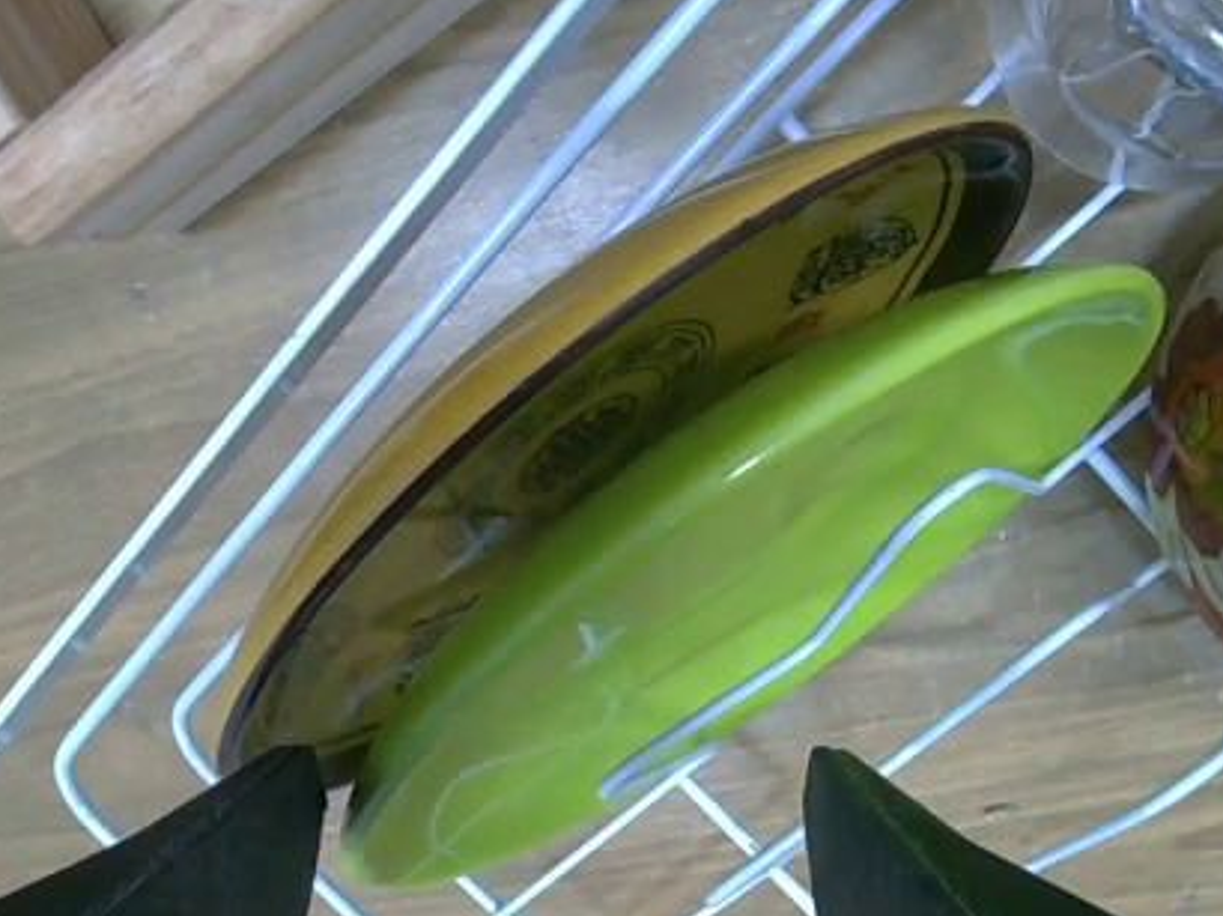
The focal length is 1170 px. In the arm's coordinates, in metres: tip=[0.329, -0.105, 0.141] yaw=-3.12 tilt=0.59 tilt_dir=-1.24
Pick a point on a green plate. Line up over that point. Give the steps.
Green plate: at (657, 604)
Where the gripper would land: (572, 751)
Offset right in the picture ≈ 0.013 m
Offset up in the picture ≈ 0.025 m
Picture right, in the arm's axes = (cos(yaw), sin(yaw)) = (cos(-3.12), sin(-3.12)) = (-1.000, -0.022)
Picture up, in the arm's axes = (-sin(yaw), cos(yaw)) = (0.022, -1.000)
Move = offset right × picture right + offset up × picture up = 0.013 × (-1.000, -0.022) + 0.025 × (0.022, -1.000) = (-0.012, -0.025) m
New position = tip + move = (0.329, -0.105) + (-0.012, -0.025) = (0.317, -0.130) m
Distance to move = √((-0.012)² + (-0.025)²) = 0.028 m
Already lined up (within 0.02 m)? 0.028 ≥ 0.02, so no
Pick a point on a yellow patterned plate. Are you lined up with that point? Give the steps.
Yellow patterned plate: at (872, 216)
Where the gripper would land: (572, 751)
Offset right in the picture ≈ 0.034 m
Offset up in the picture ≈ 0.067 m
Picture right, in the arm's axes = (cos(yaw), sin(yaw)) = (cos(-3.12), sin(-3.12)) = (-1.000, -0.022)
Picture up, in the arm's axes = (-sin(yaw), cos(yaw)) = (0.022, -1.000)
Move = offset right × picture right + offset up × picture up = 0.034 × (-1.000, -0.022) + 0.067 × (0.022, -1.000) = (-0.033, -0.068) m
New position = tip + move = (0.329, -0.105) + (-0.033, -0.068) = (0.296, -0.173) m
Distance to move = √((-0.033)² + (-0.068)²) = 0.076 m
Lined up (within 0.02 m)? 0.076 ≥ 0.02, so no
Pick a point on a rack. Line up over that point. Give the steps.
Rack: at (96, 684)
Where the gripper would land: (572, 751)
Offset right in the picture ≈ -0.164 m
Offset up in the picture ≈ -0.048 m (measured parallel to the ground, though from here the point appears above the landing spot)
Picture right, in the arm's axes = (cos(yaw), sin(yaw)) = (cos(-3.12), sin(-3.12)) = (-1.000, -0.022)
Picture up, in the arm's axes = (-sin(yaw), cos(yaw)) = (0.022, -1.000)
Move = offset right × picture right + offset up × picture up = -0.164 × (-1.000, -0.022) + (-0.048) × (0.022, -1.000) = (0.163, 0.052) m
New position = tip + move = (0.329, -0.105) + (0.163, 0.052) = (0.492, -0.053) m
Distance to move = √(0.163² + 0.052²) = 0.171 m
Already lined up (within 0.02 m)? 0.171 ≥ 0.02, so no
